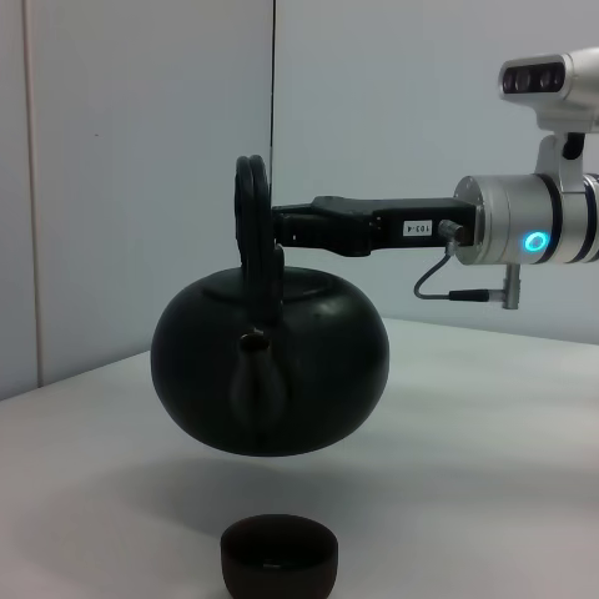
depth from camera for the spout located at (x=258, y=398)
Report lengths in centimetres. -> 35.6 cm
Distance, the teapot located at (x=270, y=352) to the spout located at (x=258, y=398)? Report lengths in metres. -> 0.022 m
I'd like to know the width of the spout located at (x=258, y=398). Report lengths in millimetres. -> 25 mm
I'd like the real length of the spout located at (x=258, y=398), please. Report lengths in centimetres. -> 4.9 cm
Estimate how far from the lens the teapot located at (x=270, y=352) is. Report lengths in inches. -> 14.0 in
